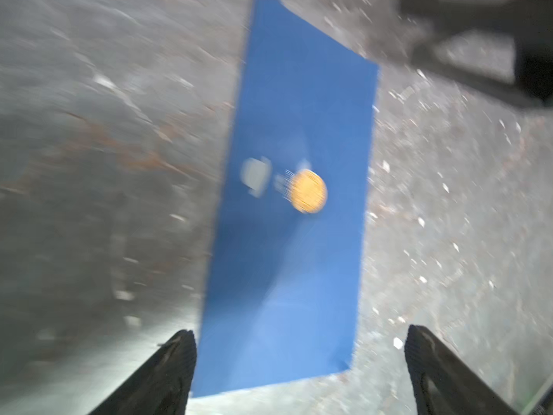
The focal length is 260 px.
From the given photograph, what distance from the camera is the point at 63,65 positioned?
0.12 m

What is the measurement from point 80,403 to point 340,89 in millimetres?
217

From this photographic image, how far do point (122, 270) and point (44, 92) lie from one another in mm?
79

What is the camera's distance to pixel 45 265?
119mm

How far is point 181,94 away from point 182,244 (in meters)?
0.07

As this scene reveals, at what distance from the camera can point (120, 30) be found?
0.433 feet

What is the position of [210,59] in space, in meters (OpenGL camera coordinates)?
(-0.037, 0.079, -0.149)

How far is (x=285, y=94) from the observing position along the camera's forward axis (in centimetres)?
16.8

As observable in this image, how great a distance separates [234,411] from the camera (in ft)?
0.49

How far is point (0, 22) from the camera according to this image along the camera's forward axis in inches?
4.53

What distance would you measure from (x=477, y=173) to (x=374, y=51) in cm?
17.6

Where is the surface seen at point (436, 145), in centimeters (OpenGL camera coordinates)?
(15.5, 5.6, -23.6)

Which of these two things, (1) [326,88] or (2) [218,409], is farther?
(1) [326,88]

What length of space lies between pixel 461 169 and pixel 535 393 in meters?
0.29

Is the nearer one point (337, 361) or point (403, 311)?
point (337, 361)

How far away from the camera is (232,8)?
156 millimetres

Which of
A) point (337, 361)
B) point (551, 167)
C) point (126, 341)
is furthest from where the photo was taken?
point (551, 167)

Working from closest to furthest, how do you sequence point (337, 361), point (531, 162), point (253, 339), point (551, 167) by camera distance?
point (253, 339) → point (337, 361) → point (531, 162) → point (551, 167)

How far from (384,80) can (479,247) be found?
0.645 ft

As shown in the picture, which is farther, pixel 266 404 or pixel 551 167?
pixel 551 167

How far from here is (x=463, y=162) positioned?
0.840ft

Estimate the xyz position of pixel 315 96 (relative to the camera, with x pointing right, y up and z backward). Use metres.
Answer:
(0.028, 0.073, -0.178)

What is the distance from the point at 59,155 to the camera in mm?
122
